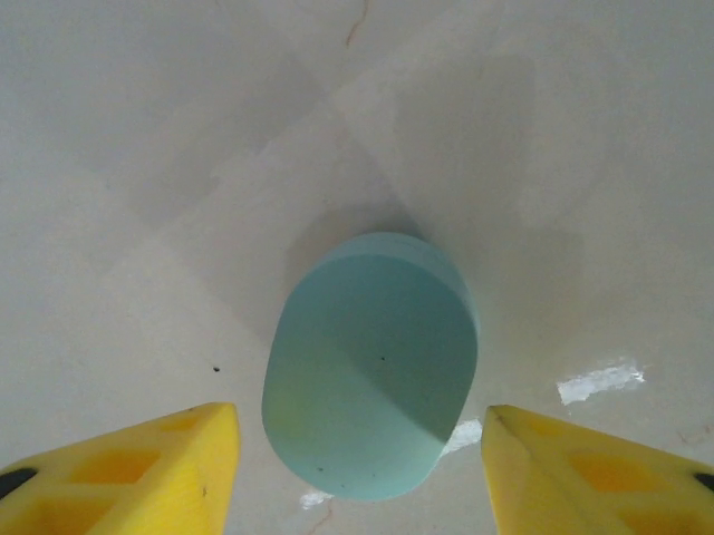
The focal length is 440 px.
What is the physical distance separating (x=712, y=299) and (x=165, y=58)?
0.132 meters

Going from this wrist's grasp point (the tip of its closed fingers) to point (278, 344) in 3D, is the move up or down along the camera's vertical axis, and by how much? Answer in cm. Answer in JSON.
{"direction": "up", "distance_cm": 1.8}

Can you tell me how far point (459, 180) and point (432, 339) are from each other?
3.6cm

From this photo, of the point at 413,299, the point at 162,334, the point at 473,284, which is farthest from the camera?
the point at 162,334

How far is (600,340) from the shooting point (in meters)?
0.100

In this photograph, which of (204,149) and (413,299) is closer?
(413,299)

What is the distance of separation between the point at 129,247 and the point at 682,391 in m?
0.142

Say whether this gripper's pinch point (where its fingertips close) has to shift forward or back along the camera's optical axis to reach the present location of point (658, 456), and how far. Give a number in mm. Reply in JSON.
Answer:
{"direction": "back", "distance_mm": 26}

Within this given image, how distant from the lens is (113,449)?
7.1 cm

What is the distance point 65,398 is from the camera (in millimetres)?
142

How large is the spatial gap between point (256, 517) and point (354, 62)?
0.137m

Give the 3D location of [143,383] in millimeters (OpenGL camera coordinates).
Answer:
(-64, -36, -133)

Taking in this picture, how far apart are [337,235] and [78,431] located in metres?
0.116

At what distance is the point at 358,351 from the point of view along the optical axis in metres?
0.085

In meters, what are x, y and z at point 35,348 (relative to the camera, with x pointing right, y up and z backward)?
(-0.101, -0.026, -0.138)

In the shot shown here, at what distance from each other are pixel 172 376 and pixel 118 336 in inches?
0.78

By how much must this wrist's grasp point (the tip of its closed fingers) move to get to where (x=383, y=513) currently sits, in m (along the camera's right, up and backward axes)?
(0.007, -0.039, -0.035)

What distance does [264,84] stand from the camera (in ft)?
0.320

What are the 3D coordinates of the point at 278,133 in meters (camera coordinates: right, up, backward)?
(-0.018, 0.031, -0.100)

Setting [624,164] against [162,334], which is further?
[162,334]

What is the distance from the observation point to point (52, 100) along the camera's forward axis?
0.359ft

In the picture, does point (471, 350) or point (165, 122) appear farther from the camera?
point (165, 122)

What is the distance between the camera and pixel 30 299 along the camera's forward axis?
0.132m

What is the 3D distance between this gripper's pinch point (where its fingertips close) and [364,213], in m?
0.047

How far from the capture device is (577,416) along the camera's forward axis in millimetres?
107

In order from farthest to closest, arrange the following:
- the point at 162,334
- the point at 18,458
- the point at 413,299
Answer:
the point at 18,458, the point at 162,334, the point at 413,299

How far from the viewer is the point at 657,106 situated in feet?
0.273
